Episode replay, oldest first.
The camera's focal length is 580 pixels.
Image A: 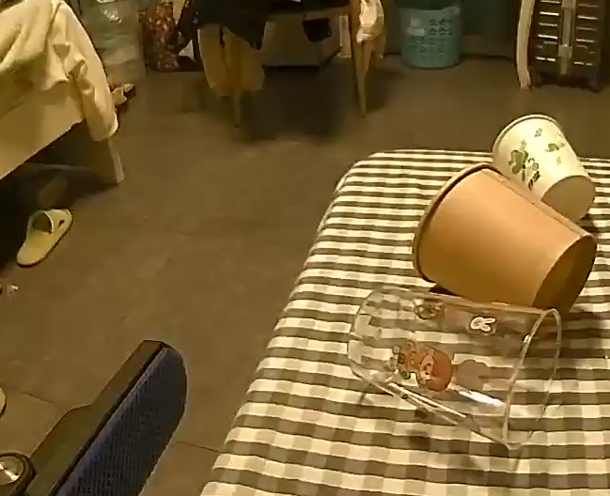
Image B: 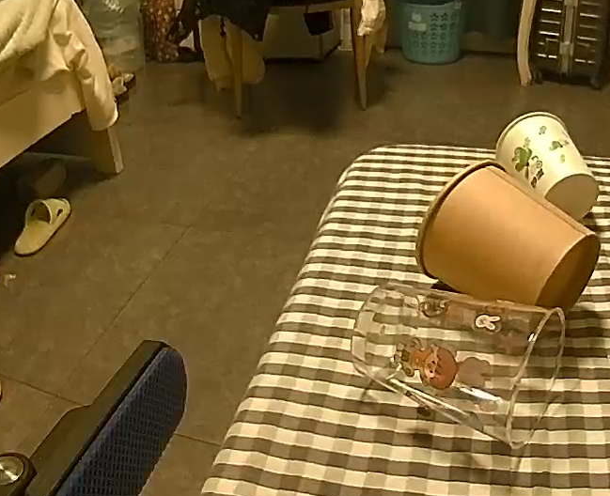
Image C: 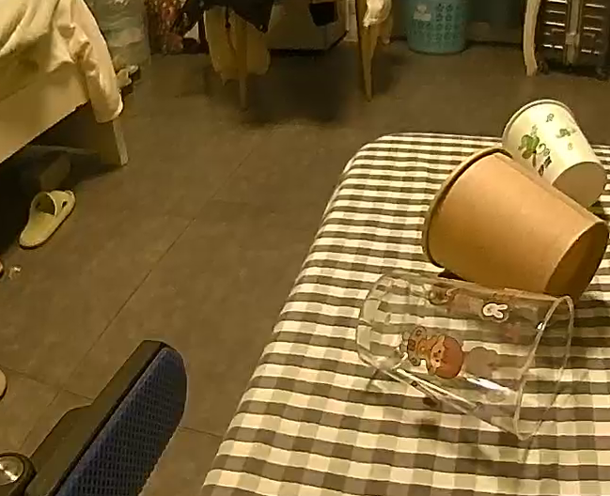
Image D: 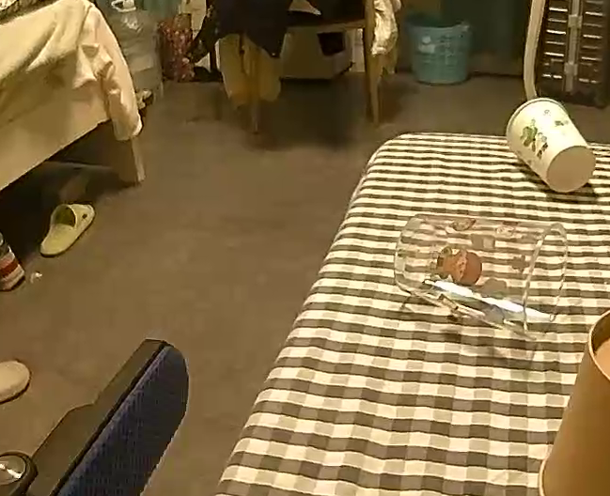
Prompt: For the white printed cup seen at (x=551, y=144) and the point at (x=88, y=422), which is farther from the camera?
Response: the white printed cup seen at (x=551, y=144)

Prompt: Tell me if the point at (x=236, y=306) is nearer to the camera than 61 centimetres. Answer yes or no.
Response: no

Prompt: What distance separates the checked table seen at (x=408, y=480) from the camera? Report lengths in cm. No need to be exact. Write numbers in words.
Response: twenty-six centimetres

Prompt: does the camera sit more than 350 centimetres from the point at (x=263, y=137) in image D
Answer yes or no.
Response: no

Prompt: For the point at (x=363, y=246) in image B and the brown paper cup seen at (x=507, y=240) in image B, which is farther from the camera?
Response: the point at (x=363, y=246) in image B

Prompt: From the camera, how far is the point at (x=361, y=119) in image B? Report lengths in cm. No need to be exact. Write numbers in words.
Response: one hundred ninety-seven centimetres

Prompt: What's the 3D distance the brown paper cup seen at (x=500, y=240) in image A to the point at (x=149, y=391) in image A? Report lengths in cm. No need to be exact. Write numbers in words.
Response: twenty-six centimetres

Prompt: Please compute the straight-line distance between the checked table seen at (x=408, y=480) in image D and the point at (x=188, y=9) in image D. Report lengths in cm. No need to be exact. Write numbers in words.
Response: three hundred twenty-one centimetres

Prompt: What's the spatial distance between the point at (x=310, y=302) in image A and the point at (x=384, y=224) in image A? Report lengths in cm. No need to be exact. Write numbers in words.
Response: eleven centimetres

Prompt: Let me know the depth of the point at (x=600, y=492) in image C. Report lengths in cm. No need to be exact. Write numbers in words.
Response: twenty-three centimetres

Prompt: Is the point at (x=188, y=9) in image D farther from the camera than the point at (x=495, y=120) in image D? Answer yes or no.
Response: yes

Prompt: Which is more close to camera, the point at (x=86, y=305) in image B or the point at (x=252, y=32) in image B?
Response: the point at (x=86, y=305) in image B

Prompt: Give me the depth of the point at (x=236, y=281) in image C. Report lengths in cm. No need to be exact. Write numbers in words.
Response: one hundred twenty-five centimetres

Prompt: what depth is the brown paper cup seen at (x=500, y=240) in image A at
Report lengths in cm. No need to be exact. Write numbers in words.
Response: thirty-two centimetres

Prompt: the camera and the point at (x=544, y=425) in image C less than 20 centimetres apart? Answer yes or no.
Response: no

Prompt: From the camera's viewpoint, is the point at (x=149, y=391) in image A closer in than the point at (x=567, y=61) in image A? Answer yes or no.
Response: yes

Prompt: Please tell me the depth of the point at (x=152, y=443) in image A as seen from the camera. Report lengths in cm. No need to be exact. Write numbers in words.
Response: ten centimetres

